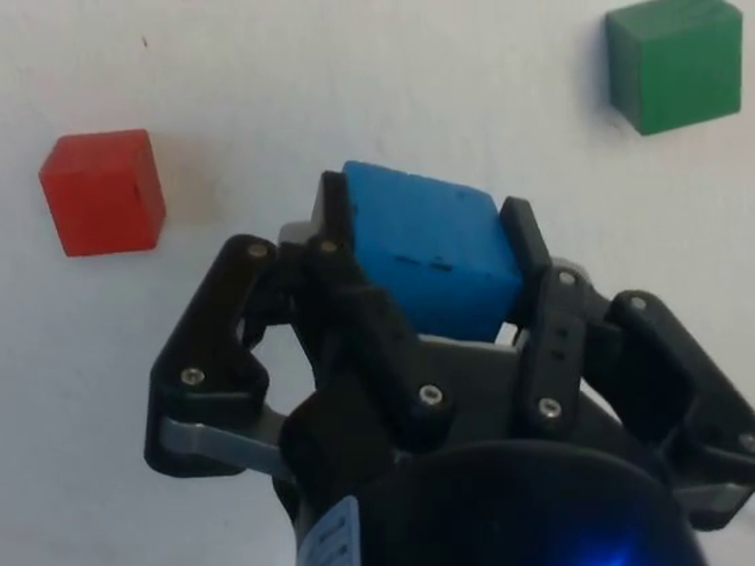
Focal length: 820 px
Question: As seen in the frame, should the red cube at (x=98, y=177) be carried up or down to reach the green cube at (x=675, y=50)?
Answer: Up.

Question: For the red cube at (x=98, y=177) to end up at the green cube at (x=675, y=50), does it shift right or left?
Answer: Right.

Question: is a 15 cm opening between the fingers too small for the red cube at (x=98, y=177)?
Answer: Nope.

